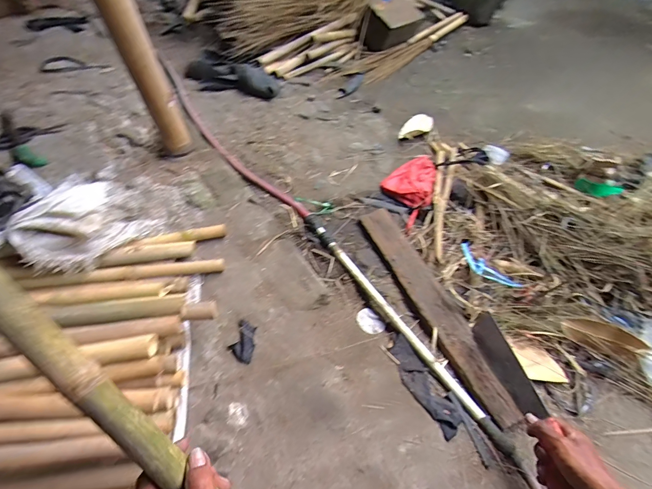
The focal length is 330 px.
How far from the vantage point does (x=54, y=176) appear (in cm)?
88.1

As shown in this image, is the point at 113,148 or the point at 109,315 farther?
the point at 113,148

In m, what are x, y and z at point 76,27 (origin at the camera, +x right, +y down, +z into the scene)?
(-1.042, -0.910, 1.389)

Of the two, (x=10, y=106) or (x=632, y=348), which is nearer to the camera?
(x=632, y=348)

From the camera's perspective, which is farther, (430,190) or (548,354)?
(430,190)

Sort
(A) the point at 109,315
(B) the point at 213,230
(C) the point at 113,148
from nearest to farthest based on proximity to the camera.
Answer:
(A) the point at 109,315 → (B) the point at 213,230 → (C) the point at 113,148

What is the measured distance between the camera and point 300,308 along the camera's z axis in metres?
0.735

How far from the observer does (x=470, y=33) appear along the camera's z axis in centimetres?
172.3

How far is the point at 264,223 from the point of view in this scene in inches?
34.18

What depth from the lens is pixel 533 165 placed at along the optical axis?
1.171 meters

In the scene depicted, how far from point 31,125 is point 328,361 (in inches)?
44.22

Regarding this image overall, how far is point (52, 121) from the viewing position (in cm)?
102.1

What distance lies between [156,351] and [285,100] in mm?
1079

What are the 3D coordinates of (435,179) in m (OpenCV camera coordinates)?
(0.334, -0.198, 1.018)

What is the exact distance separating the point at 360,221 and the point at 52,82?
1.195 m

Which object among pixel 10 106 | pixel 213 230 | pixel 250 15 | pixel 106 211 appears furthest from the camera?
pixel 250 15

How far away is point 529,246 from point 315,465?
27.40 inches

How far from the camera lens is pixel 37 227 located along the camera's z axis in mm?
608

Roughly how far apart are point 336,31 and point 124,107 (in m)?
0.910

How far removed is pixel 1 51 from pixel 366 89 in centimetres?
145.0

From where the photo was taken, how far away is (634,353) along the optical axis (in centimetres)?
71.2

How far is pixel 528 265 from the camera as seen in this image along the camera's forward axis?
0.813m

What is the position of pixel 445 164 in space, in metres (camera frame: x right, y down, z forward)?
(0.381, -0.255, 1.059)
